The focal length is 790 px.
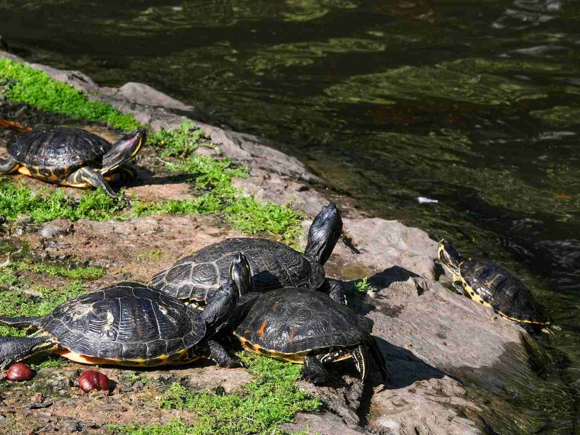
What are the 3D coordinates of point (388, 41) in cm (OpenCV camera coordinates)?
(206, -369, 1656)

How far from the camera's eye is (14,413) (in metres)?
4.65

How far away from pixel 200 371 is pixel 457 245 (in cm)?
473

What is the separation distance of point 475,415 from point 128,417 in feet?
7.76

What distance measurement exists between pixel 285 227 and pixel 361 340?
278 cm

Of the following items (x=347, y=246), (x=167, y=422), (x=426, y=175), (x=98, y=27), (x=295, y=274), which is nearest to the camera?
(x=167, y=422)

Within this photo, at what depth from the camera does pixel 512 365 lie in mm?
6593

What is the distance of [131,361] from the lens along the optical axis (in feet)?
16.5

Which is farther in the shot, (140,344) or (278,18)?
(278,18)

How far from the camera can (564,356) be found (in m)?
7.27

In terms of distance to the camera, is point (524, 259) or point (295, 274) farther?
point (524, 259)

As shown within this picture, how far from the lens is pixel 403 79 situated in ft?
47.7

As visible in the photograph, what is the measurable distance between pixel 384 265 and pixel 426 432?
254 cm

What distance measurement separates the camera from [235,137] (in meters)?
10.5

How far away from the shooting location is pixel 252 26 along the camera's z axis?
57.4 ft

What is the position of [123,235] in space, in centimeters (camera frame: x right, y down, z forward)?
(-155, 17, 743)

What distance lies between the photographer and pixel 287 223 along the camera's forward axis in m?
7.92

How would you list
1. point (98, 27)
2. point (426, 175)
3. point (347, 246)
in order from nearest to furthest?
point (347, 246) < point (426, 175) < point (98, 27)

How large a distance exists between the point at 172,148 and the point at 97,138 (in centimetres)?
129

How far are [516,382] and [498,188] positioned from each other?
15.4ft

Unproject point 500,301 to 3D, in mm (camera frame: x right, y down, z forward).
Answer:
(2081, 832, 7761)

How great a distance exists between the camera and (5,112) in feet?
33.2

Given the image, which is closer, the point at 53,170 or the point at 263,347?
the point at 263,347
